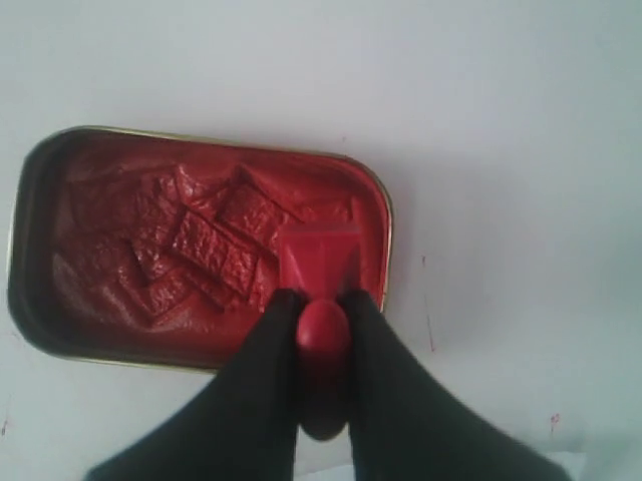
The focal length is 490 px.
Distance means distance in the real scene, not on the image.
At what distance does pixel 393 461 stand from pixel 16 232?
17.7cm

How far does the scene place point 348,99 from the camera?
7.86 inches

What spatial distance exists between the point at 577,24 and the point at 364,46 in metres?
0.087

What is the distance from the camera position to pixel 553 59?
0.202 meters

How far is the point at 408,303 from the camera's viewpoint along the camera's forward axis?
19.7 centimetres

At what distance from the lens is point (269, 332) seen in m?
0.103

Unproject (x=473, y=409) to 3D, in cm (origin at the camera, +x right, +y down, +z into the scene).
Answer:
(6.0, 7.6, 19.5)

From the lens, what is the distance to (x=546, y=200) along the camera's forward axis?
7.83 inches

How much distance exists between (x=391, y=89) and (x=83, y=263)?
136 mm

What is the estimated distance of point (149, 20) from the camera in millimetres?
200

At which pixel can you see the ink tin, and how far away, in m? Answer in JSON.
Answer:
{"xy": [151, 252], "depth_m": 0.187}

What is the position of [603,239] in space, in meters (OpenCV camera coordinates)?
(0.113, 0.009, 0.199)

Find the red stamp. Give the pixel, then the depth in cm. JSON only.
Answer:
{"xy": [319, 263], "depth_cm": 11.0}

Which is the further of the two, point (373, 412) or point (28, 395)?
point (28, 395)

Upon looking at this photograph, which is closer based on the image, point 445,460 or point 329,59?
point 445,460

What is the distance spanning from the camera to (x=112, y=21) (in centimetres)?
20.0

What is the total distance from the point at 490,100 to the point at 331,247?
0.123m

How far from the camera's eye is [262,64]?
20.0 centimetres
